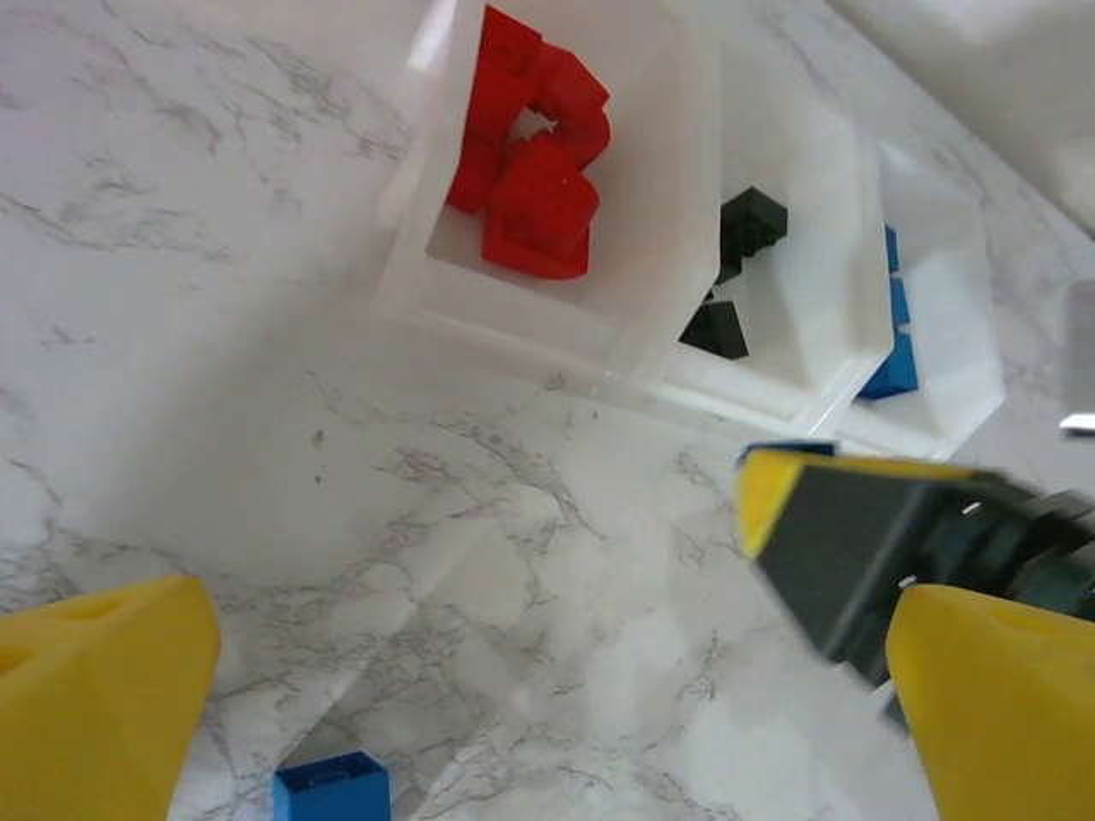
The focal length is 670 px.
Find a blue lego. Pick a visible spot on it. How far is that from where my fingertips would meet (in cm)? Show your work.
Where the fingertips would meet: at (552, 616), depth ≈ 9.5 cm
Blue lego: at (344, 787), depth ≈ 21.3 cm
Ahead = object depth − fingertip depth = 21.3 − 9.5 = 11.8 cm
Right of the fingertips ≈ -6.5 cm
Down from the fingertips ≈ 9.2 cm
Distance = √(ahead² + right² + down²) = √(11.8² + (-6.5)² + 9.2²) = 16.3 cm
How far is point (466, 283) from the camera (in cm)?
26.4
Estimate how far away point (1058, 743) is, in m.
0.065
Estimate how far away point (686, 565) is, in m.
0.344
